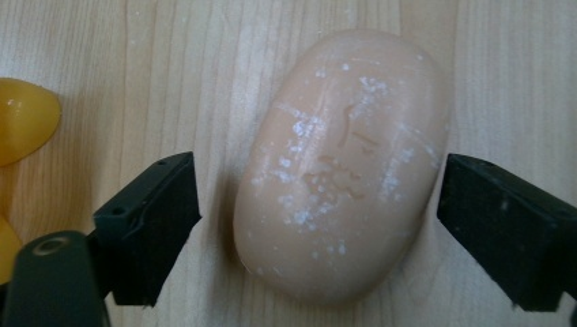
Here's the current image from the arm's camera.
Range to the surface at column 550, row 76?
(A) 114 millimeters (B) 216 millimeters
(A) 114 millimeters

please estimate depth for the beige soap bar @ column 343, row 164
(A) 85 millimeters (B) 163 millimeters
(A) 85 millimeters

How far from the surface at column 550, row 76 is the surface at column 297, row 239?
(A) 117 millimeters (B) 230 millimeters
(A) 117 millimeters

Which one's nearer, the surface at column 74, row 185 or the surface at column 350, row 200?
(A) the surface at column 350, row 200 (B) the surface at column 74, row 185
(A) the surface at column 350, row 200

